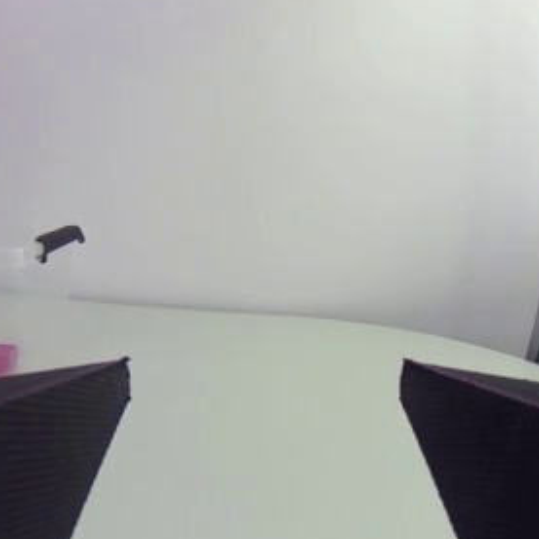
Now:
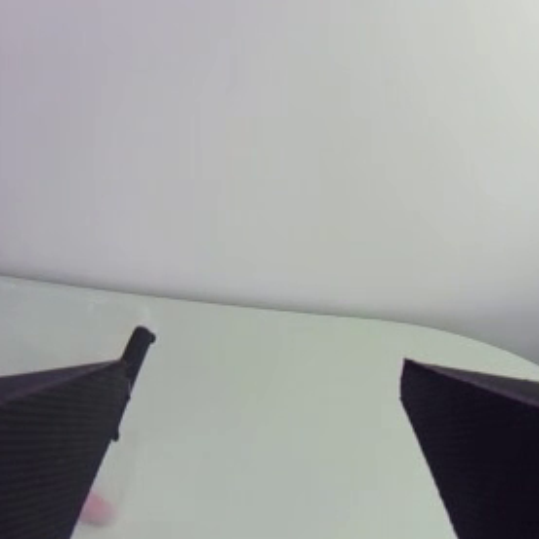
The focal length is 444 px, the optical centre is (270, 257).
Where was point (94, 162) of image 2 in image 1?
[45, 175]
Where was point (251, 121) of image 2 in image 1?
[168, 137]
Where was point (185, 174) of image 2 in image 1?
[116, 182]
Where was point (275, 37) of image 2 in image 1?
[186, 73]
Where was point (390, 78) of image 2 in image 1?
[271, 99]
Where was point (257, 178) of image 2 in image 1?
[173, 183]
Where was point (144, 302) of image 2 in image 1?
[83, 305]
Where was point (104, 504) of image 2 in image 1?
hidden
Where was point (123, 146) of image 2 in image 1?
[70, 161]
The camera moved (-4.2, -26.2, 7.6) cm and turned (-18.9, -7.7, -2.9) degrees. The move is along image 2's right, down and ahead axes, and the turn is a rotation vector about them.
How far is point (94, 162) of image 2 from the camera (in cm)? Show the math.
Match in image 1: (45, 175)
Lens distortion: too large to triangulate
Estimated depth ~ 60.2 cm
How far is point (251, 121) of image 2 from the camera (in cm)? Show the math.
Match in image 1: (168, 137)
Lens distortion: too large to triangulate
Estimated depth ~ 56.0 cm
